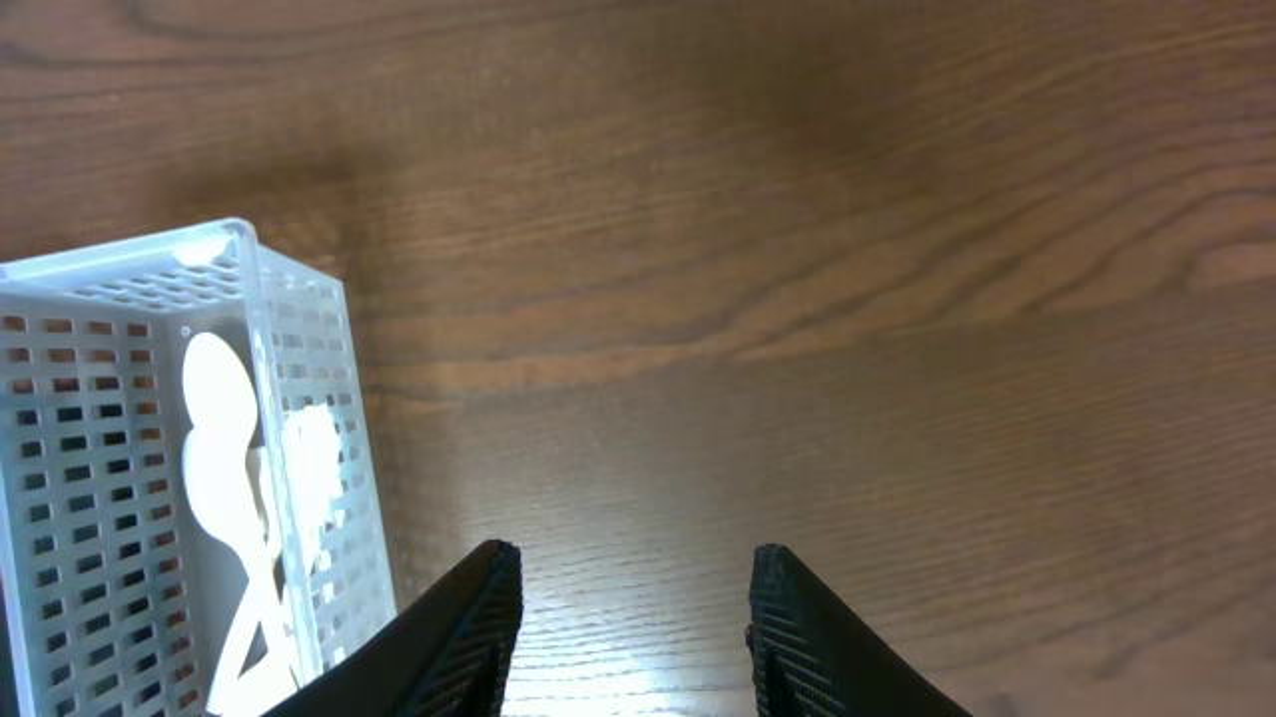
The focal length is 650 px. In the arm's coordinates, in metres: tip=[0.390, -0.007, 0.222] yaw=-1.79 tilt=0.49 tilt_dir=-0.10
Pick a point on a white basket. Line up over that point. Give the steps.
White basket: at (122, 588)
Spot straight below the gripper: (662, 451)
Gap right in the picture ≈ -0.250 m
Gap up in the picture ≈ -0.062 m
Picture right, in the arm's axes = (cos(yaw), sin(yaw)) = (cos(-1.79), sin(-1.79)) = (-0.217, -0.976)
Picture up, in the arm's axes = (-sin(yaw), cos(yaw)) = (0.976, -0.217)
Move = gap right * picture right + gap up * picture up = -0.250 * (-0.217, -0.976) + (-0.062) * (0.976, -0.217) = (-0.006, 0.257) m
Goal = tip + move = (0.390, -0.007) + (-0.006, 0.257) = (0.384, 0.250) m
Length of the move = sqrt((-0.006)^2 + 0.257^2) = 0.257 m
Lined up already (within 0.02 m)? 0.257 >= 0.02, so no
